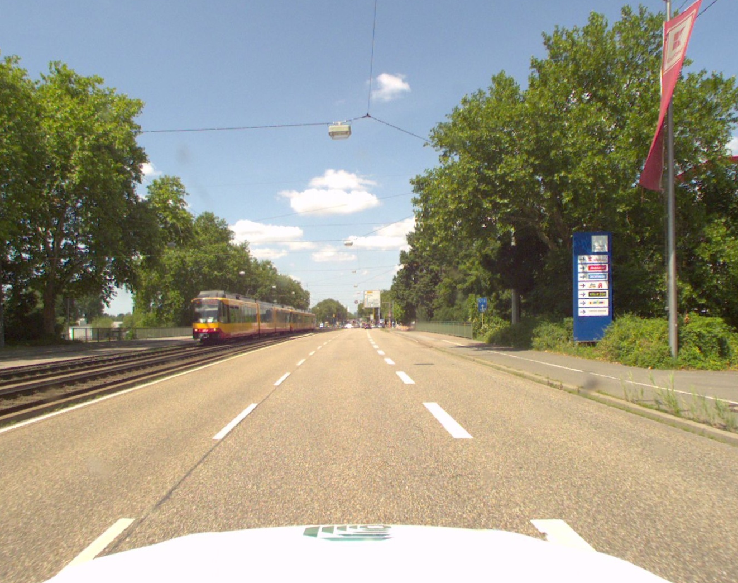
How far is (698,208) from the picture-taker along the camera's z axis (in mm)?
24037

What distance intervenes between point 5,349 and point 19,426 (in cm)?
3044

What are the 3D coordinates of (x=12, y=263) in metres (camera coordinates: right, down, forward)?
(-24.91, -1.94, 36.47)

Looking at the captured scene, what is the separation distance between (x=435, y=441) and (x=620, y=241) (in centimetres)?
2071

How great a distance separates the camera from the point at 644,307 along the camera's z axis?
2379 centimetres

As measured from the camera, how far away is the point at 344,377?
1446 cm

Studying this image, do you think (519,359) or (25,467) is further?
(519,359)

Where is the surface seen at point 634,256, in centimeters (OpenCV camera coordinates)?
(1124, -143, 2386)

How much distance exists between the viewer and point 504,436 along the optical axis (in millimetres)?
7004

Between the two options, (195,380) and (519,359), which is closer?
(195,380)

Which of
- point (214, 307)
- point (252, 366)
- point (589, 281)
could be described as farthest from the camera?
point (214, 307)

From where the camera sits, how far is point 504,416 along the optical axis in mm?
8369

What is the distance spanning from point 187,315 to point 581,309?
6515 cm

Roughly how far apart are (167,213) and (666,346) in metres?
39.8

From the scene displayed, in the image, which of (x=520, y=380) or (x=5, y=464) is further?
(x=520, y=380)

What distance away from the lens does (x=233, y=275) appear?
240 feet

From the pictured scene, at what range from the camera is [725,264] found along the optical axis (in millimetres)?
22997

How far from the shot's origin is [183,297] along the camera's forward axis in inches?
2848

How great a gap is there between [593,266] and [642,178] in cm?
834

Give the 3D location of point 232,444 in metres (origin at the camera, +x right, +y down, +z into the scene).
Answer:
(-1.68, 1.84, 6.43)

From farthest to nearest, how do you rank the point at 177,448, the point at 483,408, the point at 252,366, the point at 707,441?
the point at 252,366, the point at 483,408, the point at 707,441, the point at 177,448

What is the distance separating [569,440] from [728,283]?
18.9 meters

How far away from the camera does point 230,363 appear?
19.3 meters
